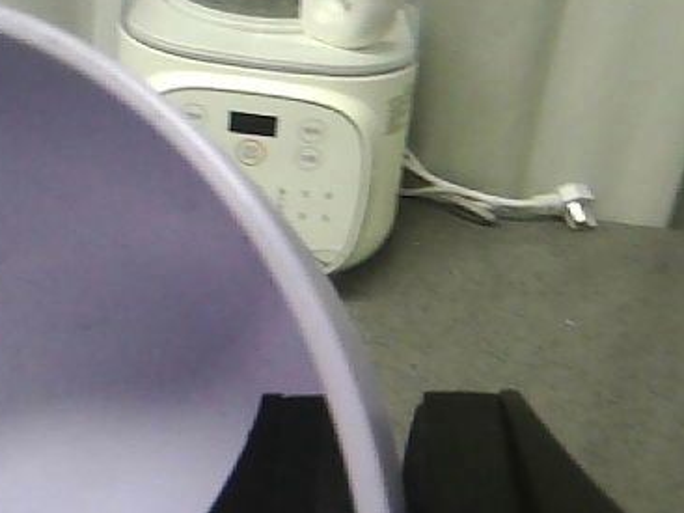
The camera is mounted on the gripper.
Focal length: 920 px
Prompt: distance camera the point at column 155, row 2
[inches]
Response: About 23.9 in from the camera.

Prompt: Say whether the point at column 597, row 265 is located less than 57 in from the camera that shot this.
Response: yes

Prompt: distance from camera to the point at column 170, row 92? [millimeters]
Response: The depth is 560 mm.

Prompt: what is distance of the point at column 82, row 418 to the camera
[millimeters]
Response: Around 161 mm.

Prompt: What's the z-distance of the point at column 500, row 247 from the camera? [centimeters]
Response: It's roughly 73.7 cm from the lens.

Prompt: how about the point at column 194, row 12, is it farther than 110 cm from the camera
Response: no

